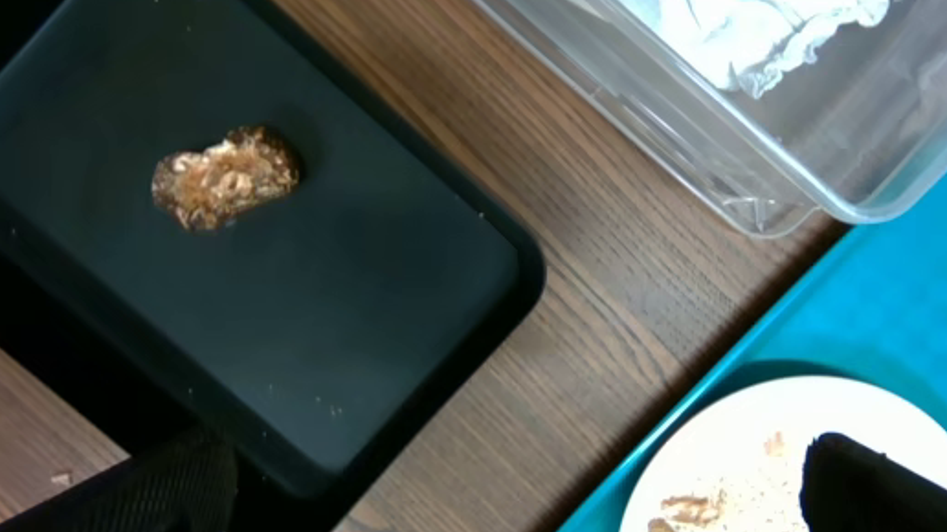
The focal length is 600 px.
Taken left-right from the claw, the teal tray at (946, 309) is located 22 cm right.
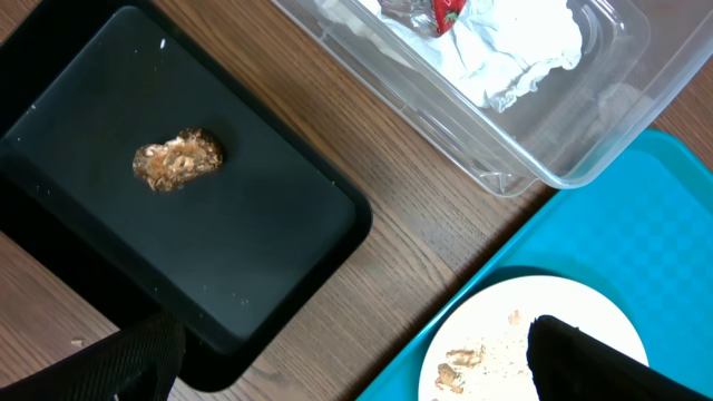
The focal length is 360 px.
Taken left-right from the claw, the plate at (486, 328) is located 11 cm right.
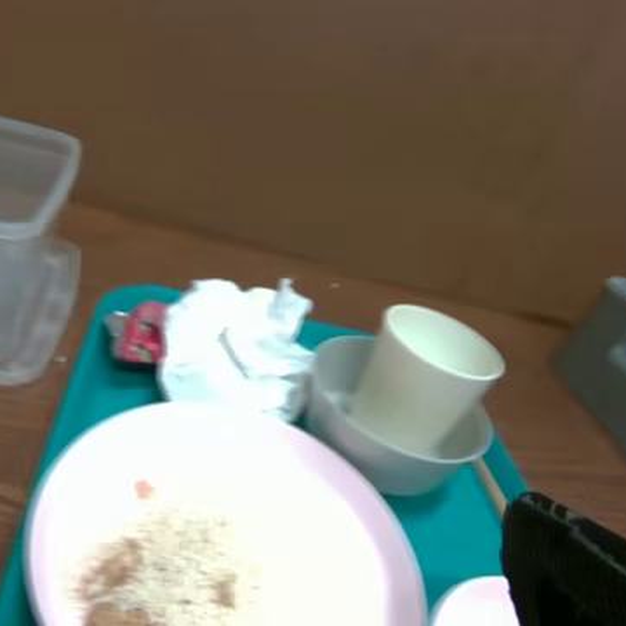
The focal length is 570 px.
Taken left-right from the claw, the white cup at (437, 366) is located 11 cm right.
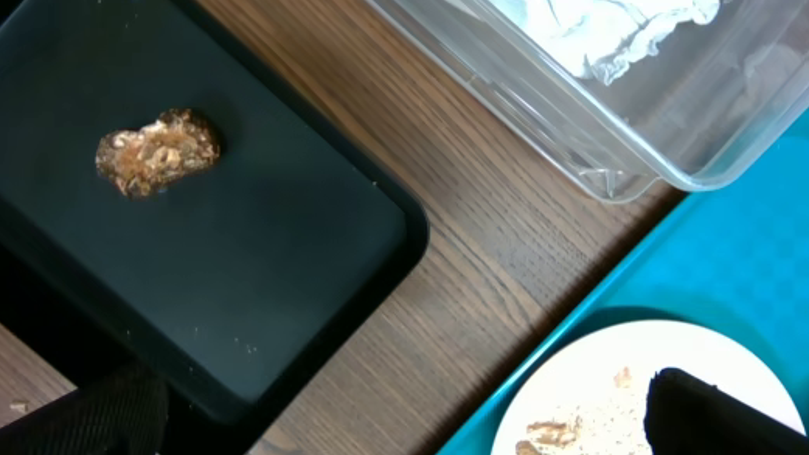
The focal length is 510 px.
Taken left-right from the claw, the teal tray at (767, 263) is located 22 cm right.
